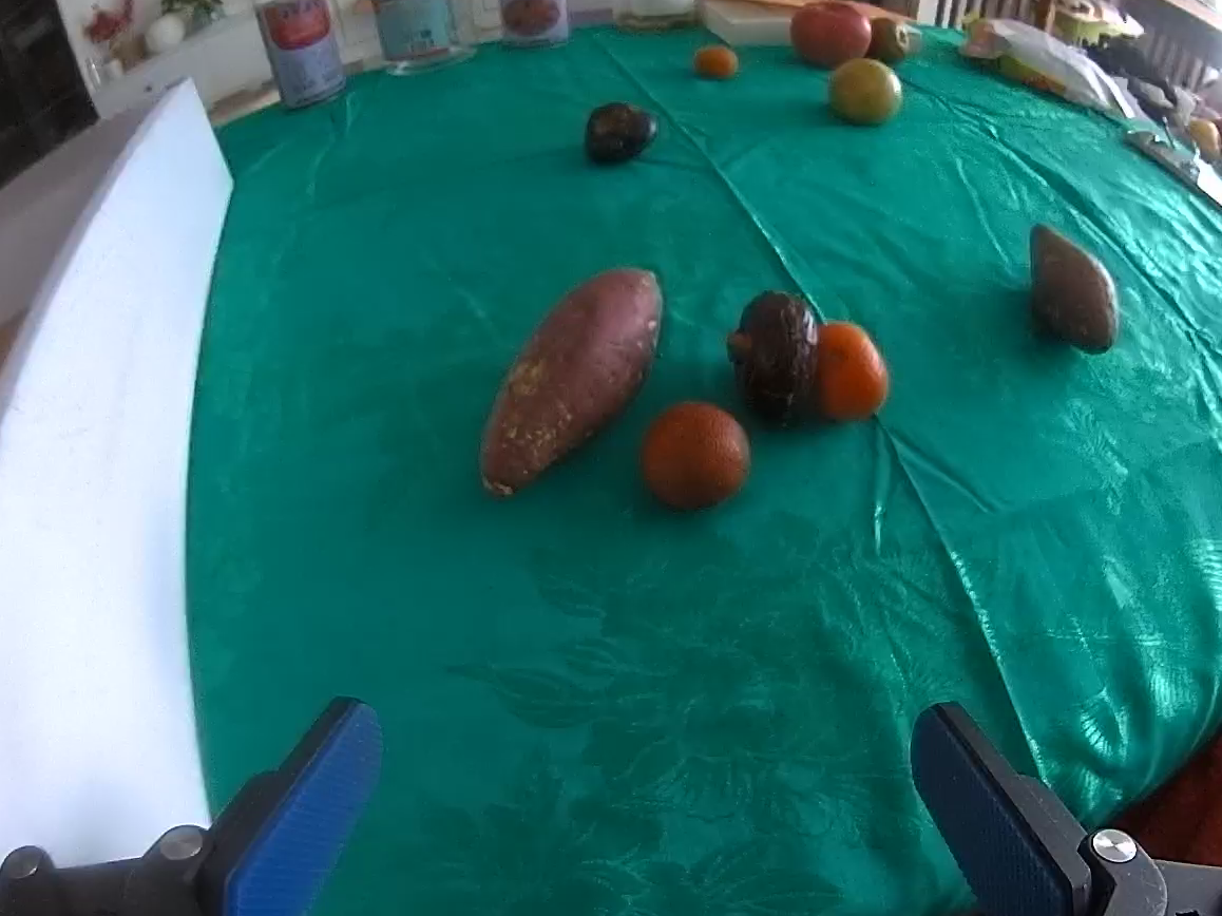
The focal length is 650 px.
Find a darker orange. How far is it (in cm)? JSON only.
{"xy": [695, 453], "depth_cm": 18.2}
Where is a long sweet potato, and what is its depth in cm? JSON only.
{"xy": [572, 377], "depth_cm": 18.9}
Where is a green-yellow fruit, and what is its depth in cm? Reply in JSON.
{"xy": [864, 92], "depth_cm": 33.6}
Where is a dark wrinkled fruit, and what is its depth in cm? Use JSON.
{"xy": [775, 352], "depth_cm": 19.3}
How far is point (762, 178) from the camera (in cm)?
31.0
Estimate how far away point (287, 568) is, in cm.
19.1
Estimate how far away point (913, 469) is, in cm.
20.4
